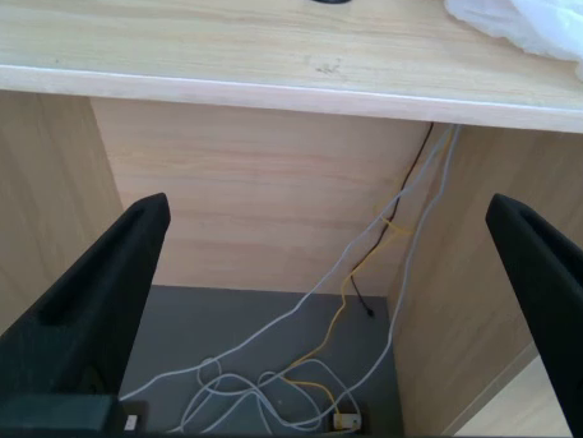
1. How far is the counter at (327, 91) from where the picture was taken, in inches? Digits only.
11.6
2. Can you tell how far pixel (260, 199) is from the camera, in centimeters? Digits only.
103.0
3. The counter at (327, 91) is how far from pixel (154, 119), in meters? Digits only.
0.672
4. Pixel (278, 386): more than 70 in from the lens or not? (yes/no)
No
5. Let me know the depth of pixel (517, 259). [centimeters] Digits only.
11.6
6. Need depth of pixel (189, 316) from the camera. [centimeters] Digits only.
120.1
